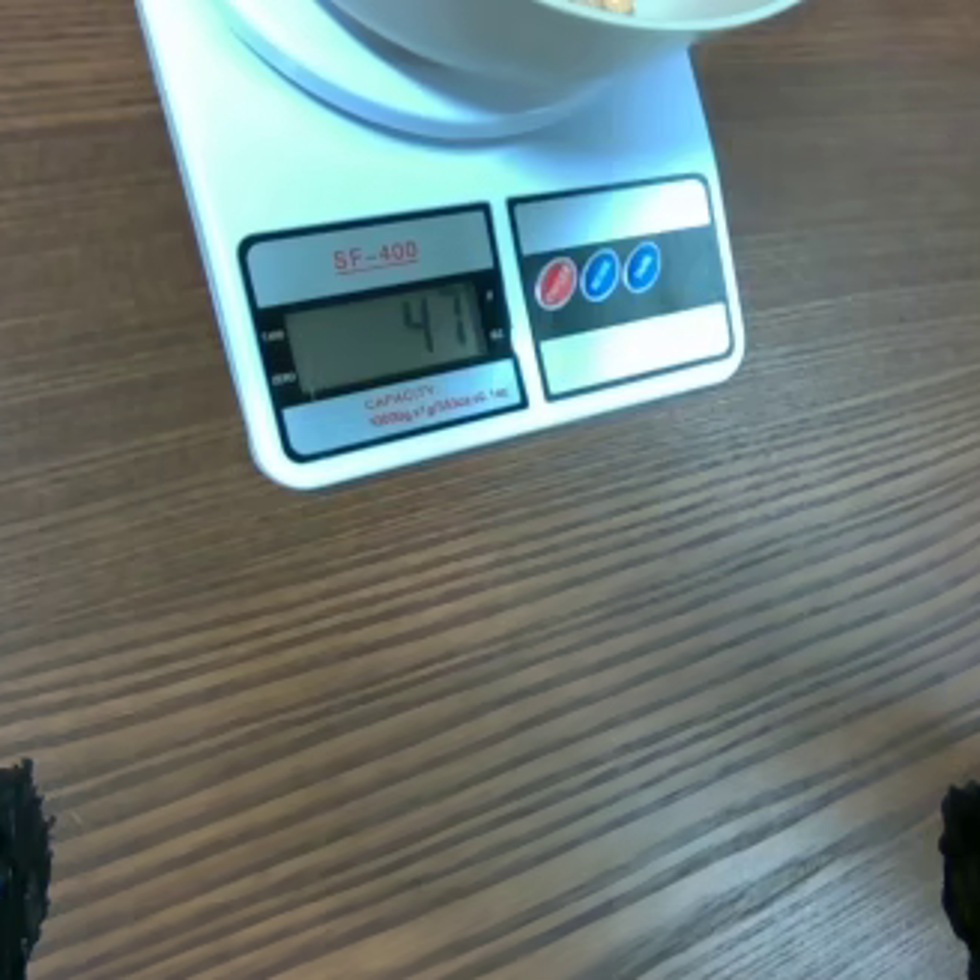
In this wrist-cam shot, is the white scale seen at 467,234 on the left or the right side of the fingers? Left, that's it.
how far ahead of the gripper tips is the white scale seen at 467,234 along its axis Roughly 185 millimetres.
